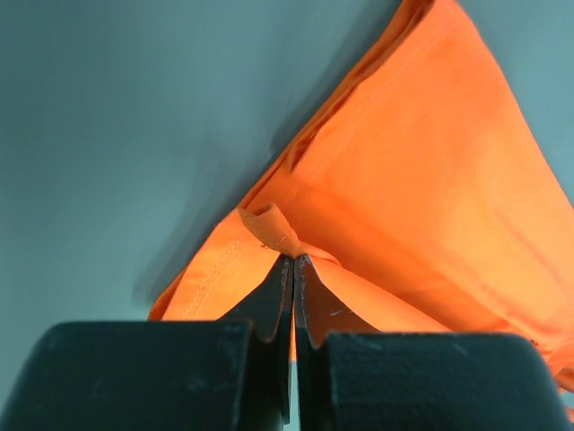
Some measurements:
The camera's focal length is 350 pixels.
depth to pixel column 373, row 181:
18.5 cm.
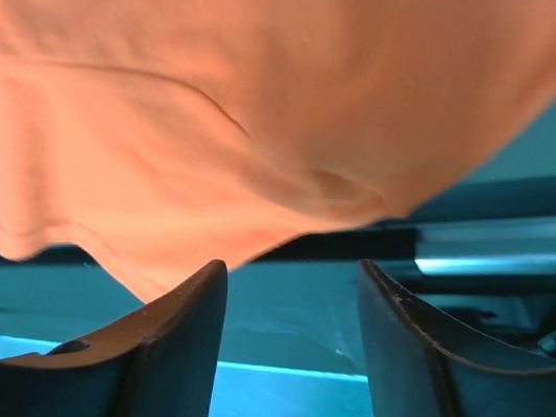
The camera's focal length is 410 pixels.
depth to pixel column 479, row 320:
17.3 cm.
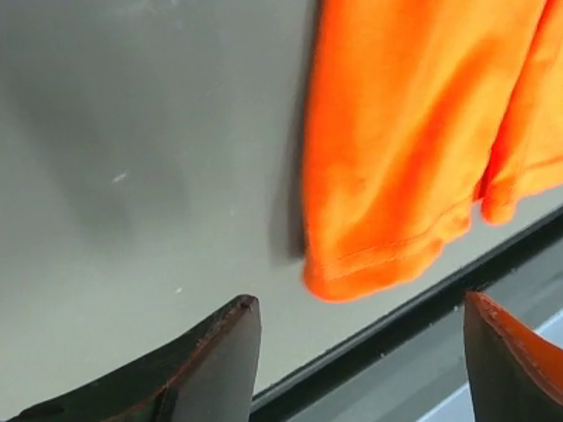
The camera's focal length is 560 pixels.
depth to pixel column 391, row 50:
15.9 cm.
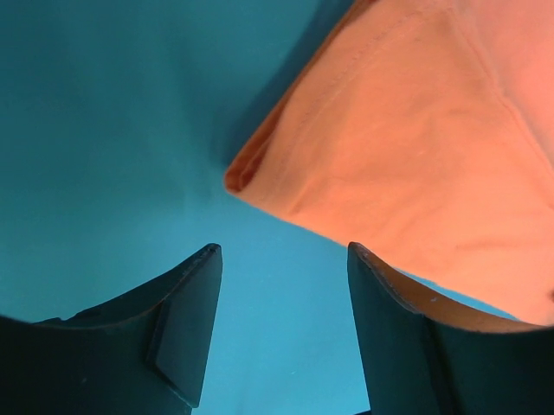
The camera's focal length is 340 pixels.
depth to pixel column 321, row 105:
15.0 cm.
